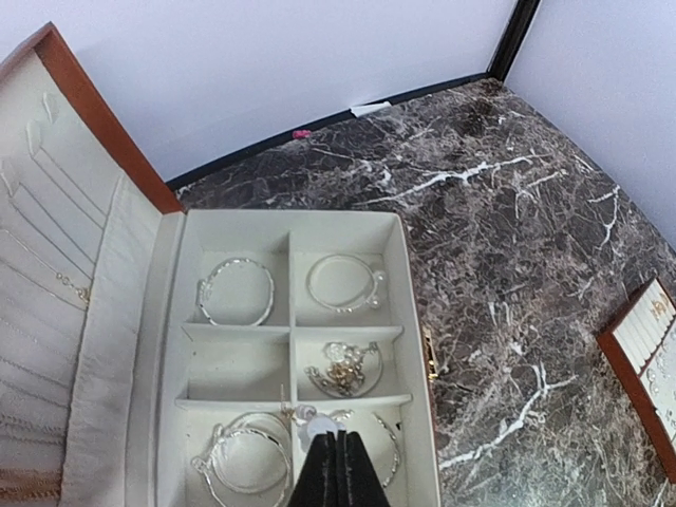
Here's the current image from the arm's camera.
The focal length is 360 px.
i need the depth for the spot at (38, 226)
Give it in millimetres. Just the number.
140
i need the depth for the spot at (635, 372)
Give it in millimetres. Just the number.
264
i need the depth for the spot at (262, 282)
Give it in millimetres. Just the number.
299
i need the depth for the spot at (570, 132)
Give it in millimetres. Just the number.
547
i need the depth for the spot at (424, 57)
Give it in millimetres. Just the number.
475
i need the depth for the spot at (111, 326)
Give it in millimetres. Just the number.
185
